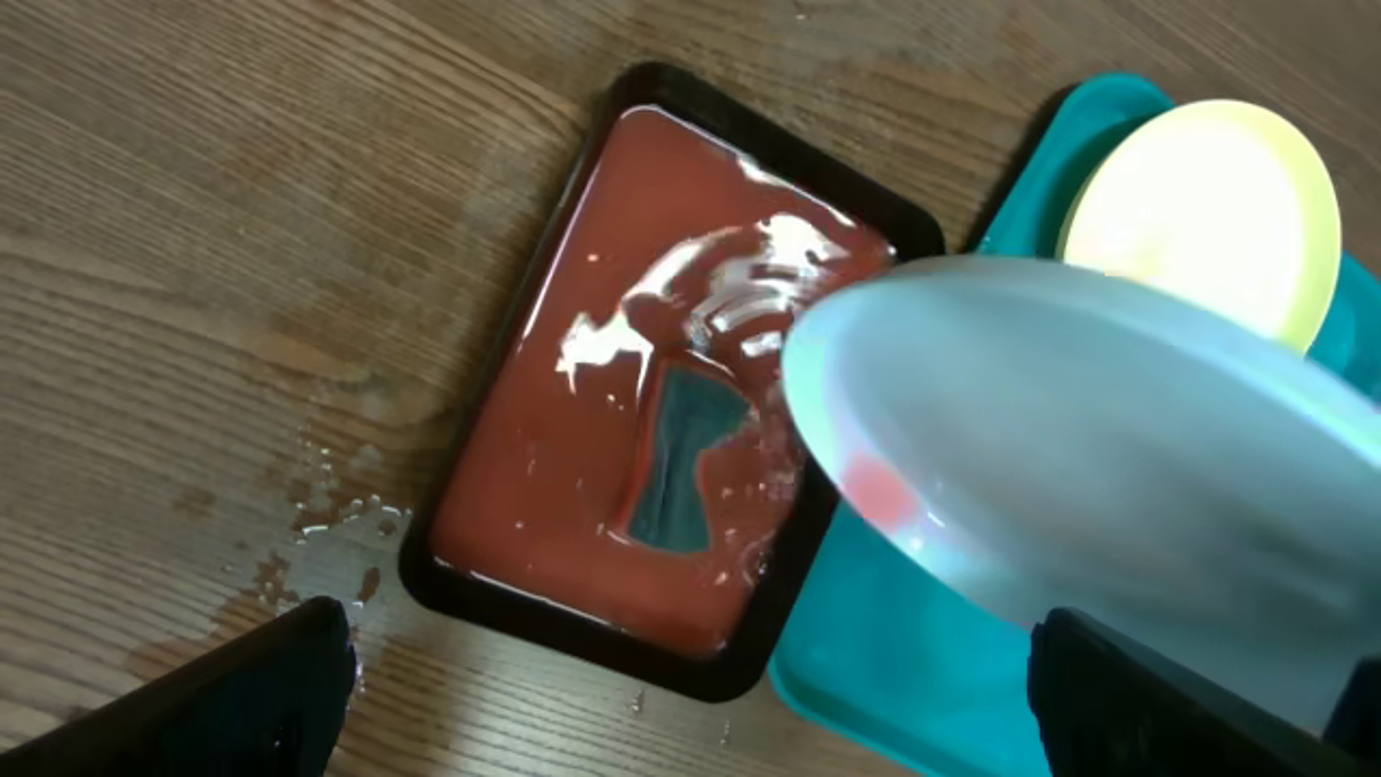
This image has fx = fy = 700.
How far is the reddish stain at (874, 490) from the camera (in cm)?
26.6
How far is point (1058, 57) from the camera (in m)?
0.404
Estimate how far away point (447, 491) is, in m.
0.341
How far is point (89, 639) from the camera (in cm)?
31.5
